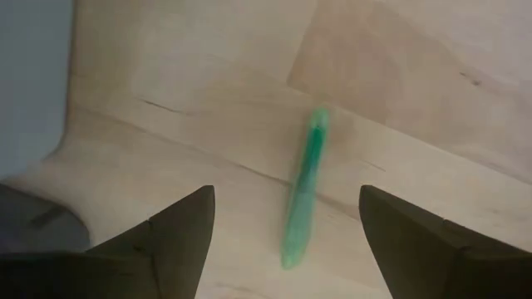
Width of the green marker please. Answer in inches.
Around 0.5 inches, I'd say.
